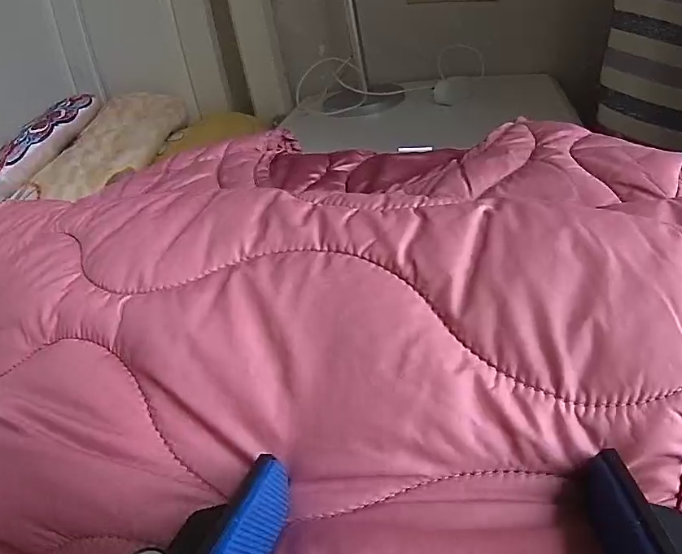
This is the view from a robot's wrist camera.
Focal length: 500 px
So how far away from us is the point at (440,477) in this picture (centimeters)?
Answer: 10.1 cm
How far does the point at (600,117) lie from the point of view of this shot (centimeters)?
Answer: 65.6 cm
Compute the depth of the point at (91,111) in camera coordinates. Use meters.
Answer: 0.921 m
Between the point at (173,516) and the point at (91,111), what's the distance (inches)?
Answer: 40.7 in
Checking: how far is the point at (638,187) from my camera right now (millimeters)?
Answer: 199 mm
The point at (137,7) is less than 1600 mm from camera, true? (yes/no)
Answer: yes
